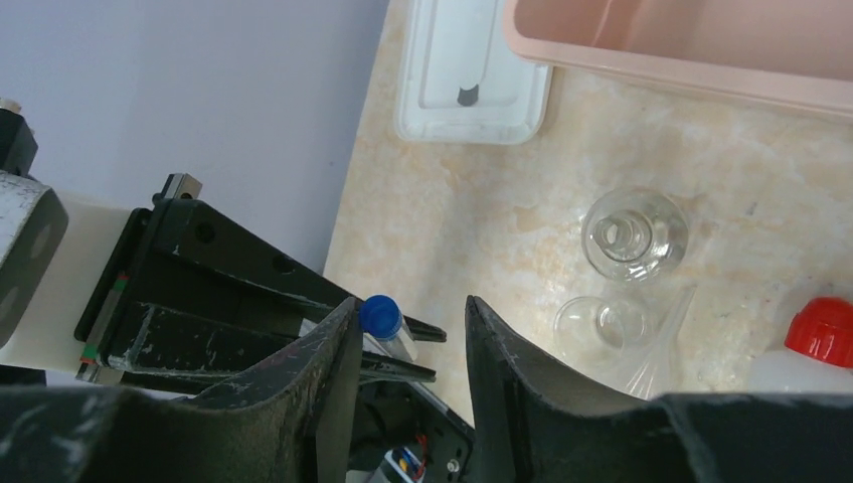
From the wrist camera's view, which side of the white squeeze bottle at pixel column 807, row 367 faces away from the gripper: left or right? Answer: right
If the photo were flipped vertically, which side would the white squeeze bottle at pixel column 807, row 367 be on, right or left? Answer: right
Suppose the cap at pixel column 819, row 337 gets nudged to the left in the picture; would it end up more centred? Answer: yes
